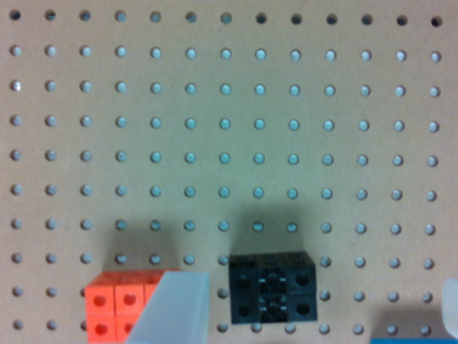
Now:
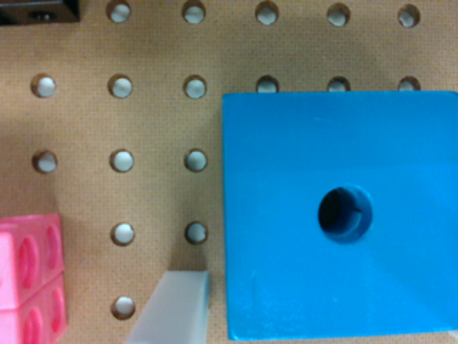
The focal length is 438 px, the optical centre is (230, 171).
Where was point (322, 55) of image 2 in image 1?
[419, 316]
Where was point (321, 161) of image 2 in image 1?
out of view
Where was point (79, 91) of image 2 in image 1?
[306, 331]
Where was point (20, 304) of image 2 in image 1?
out of view
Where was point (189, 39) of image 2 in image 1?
[356, 308]
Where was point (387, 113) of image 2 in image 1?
out of view
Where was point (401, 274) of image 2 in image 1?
out of view
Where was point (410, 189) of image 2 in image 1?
out of view
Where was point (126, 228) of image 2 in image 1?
out of view
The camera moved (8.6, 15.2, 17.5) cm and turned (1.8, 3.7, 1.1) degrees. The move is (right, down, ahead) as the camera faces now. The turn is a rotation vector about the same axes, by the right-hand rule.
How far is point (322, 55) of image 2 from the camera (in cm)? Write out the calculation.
In image 1: (419, 316)
Lens distortion: small
With the camera's turn undone = (419, 316) rotated by (-1.8, -3.7, -1.1) degrees = (391, 324)
Disparity in y = 324 - 55 = 269 px
Pixels from centre = 324 - 171 = 153 px
Depth = (focal length * move down - pixels from centre * move ahead) / disparity = (438 * 15.2 - 153 * 17.5) / 269 = (6657.6 - 2677.5) / 269 = 3980.1 / 269 = 14.8 cm
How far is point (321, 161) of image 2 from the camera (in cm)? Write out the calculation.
In image 1: out of view, so can't triangulate
Depth ~ 12.0 cm
